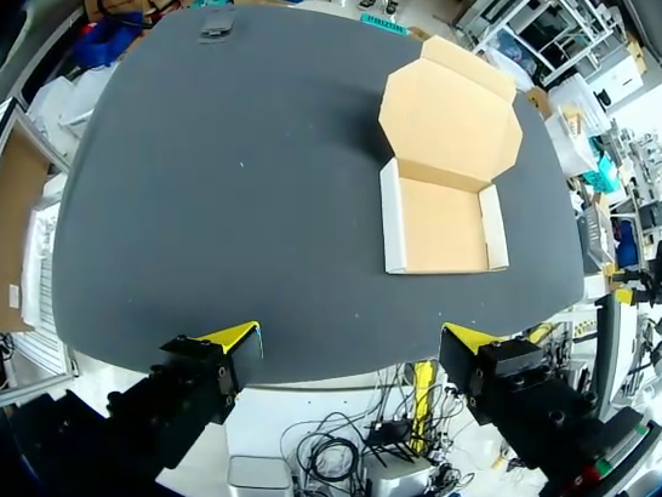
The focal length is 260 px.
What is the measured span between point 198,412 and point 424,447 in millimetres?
1401

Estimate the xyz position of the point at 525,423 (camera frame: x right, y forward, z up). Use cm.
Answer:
(4.6, 3.8, -4.5)

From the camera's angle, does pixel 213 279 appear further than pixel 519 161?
No

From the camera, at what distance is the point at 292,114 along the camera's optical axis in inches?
12.66

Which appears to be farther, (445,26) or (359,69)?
(445,26)

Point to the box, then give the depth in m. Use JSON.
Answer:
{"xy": [441, 224], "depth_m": 0.345}

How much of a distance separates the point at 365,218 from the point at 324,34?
39.6cm

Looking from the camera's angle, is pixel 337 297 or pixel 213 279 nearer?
pixel 213 279

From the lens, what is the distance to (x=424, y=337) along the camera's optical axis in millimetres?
307

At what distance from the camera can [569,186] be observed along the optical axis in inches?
38.01

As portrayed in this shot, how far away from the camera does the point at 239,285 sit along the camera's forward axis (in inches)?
10.39

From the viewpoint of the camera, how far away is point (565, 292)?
0.424 m

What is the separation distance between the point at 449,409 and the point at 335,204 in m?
1.353

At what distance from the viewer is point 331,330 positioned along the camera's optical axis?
280 millimetres

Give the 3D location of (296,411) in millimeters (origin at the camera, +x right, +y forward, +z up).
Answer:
(-144, 830, -623)

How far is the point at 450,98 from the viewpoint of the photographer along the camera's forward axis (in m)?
0.267

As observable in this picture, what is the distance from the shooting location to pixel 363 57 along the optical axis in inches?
15.17

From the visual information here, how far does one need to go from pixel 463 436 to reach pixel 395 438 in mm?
609
